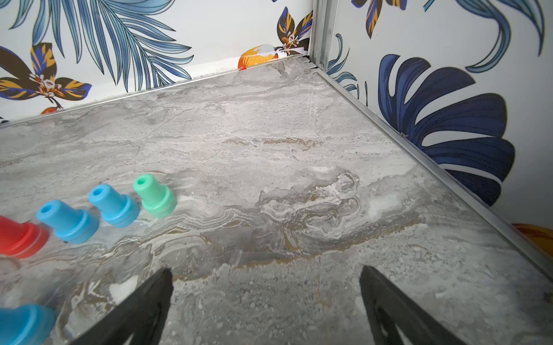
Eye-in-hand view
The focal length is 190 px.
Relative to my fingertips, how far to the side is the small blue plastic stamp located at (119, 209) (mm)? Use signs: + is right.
-135
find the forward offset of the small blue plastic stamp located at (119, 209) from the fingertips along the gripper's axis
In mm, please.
77
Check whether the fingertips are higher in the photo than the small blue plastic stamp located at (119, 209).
no
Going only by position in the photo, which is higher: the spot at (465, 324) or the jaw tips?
the jaw tips
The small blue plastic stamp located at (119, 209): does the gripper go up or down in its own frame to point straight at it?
down
